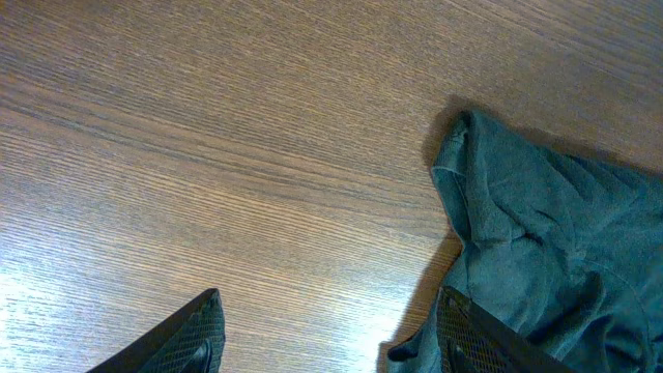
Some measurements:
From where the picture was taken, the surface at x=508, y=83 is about 0.262m away.
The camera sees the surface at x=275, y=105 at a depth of 0.230m.
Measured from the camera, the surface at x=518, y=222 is 0.268m away.
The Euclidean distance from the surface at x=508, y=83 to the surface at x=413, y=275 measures 0.168m.
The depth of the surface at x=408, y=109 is 0.249m.
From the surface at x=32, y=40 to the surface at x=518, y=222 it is 0.354m.
